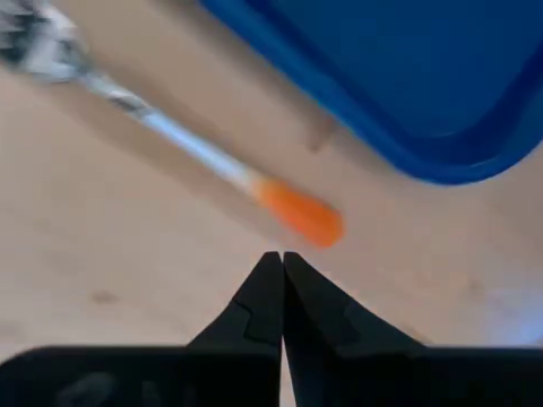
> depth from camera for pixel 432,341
238 mm
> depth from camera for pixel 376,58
169 mm
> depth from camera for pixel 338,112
156 mm
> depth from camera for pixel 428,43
175 mm
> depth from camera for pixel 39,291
151 mm
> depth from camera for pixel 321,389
64 mm
